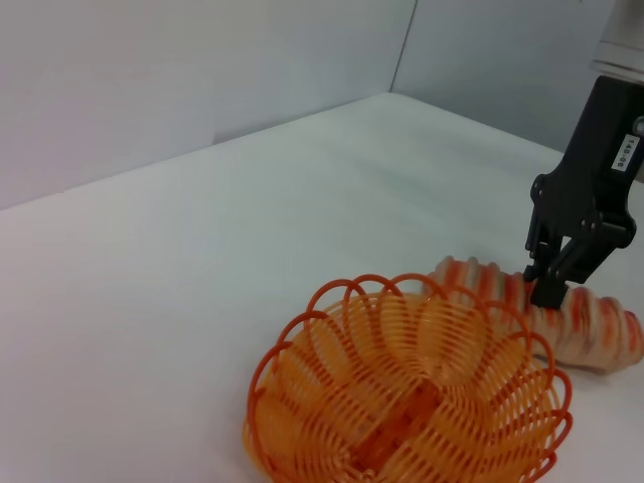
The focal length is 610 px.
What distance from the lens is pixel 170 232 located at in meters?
0.435

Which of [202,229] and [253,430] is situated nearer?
[253,430]

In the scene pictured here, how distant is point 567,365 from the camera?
0.393m

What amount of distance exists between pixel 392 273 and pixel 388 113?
0.382 metres

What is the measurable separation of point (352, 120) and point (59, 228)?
1.328 feet

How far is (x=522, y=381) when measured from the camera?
1.077 feet

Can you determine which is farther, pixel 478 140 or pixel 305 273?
pixel 478 140

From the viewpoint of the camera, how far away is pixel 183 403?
305 mm

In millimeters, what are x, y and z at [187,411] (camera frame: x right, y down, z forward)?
(-62, 81, 301)

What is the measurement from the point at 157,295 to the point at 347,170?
10.76 inches

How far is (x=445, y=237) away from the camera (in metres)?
0.512

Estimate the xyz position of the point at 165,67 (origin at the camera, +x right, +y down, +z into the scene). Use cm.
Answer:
(-11.7, -13.8, 48.2)

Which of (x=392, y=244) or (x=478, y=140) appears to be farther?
(x=478, y=140)

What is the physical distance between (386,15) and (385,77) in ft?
0.313

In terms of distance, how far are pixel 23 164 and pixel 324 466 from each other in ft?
0.940

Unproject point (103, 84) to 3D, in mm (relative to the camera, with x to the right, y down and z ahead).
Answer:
(-151, -114, 439)

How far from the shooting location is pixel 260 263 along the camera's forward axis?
16.71 inches

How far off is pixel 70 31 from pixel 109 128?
3.20 inches

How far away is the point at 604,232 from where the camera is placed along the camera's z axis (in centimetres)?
32.9

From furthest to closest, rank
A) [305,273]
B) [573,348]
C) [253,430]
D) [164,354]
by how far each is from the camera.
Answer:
[305,273] → [573,348] → [164,354] → [253,430]

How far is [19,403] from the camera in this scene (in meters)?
0.286

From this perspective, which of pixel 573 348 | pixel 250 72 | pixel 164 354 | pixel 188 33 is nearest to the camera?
pixel 164 354

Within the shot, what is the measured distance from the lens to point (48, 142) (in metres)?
0.424
